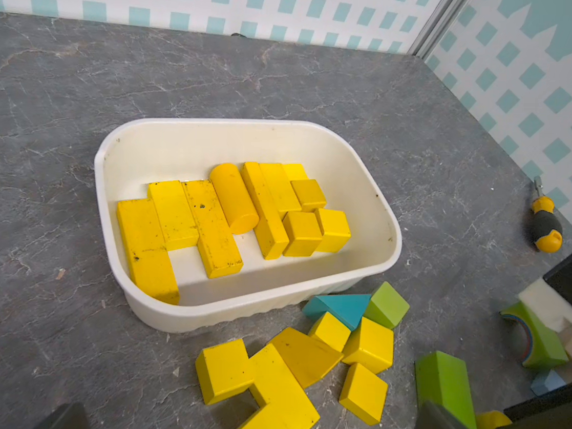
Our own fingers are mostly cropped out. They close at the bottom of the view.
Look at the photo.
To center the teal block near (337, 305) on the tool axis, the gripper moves 7.5 centimeters to the right and 9.3 centimeters down.
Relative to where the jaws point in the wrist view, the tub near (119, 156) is 1.5 centimeters up.
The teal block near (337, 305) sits 28.6 centimeters from the camera.
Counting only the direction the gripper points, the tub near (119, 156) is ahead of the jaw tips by 20.6 centimeters.
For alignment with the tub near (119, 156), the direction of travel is left.
